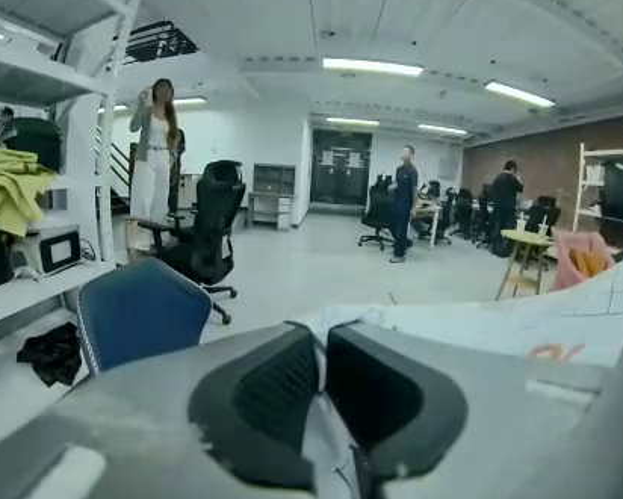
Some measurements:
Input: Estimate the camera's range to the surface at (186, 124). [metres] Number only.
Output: 3.75
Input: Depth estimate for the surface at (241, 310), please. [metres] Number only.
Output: 1.74
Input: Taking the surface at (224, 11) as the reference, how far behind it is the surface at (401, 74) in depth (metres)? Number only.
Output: 1.11
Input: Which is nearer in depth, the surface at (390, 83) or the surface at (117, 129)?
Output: surface at (390, 83)
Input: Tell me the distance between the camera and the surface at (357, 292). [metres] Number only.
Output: 2.17
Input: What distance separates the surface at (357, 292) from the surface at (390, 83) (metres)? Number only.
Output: 3.27
